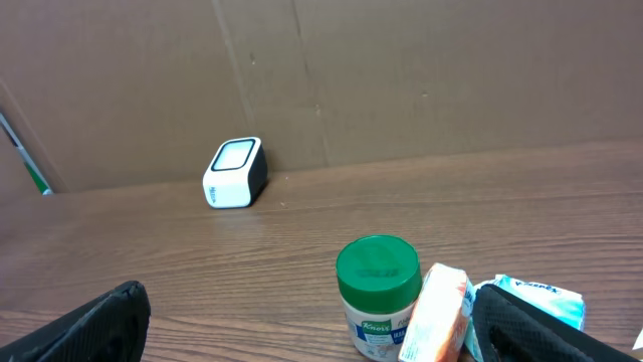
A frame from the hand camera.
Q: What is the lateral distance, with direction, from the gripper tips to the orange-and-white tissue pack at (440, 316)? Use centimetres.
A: 8.4 cm to the right.
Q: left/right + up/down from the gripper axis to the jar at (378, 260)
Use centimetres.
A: 4.6 cm to the right / 9.2 cm down.
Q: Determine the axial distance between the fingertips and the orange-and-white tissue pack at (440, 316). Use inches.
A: Approximately 3.7 in.
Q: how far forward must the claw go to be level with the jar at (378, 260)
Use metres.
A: Approximately 0.134 m.
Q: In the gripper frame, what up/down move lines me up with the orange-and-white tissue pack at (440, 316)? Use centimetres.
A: 10.8 cm down.
